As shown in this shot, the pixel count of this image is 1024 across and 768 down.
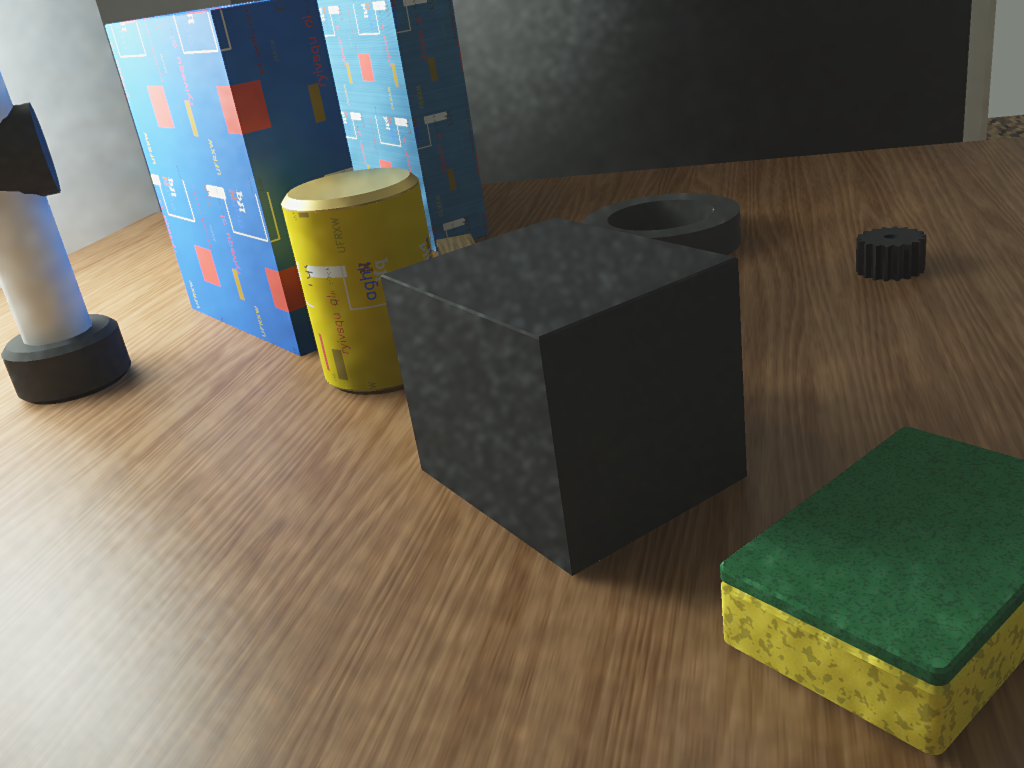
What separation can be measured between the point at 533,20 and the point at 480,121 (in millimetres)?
147

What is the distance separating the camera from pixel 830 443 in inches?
15.56

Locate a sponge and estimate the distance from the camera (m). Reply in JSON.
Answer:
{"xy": [892, 587], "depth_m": 0.262}

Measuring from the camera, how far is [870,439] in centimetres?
39.3

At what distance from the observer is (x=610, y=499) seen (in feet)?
1.105

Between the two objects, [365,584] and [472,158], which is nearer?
[365,584]

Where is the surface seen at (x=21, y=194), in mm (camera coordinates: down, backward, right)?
(-109, -528, -281)

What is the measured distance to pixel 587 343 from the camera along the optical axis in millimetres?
309

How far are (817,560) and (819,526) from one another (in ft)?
0.059

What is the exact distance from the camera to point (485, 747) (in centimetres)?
27.0

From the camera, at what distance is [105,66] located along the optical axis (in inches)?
38.55

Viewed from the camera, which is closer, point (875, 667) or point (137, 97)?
point (875, 667)

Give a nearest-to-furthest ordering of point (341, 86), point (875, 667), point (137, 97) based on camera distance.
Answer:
point (875, 667), point (137, 97), point (341, 86)

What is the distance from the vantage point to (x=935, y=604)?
253mm

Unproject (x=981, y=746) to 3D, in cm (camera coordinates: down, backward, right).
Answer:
(9.7, -24.6, 12.6)

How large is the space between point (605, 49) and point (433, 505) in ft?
3.000

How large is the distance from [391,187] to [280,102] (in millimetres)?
110

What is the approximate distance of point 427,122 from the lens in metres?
0.708
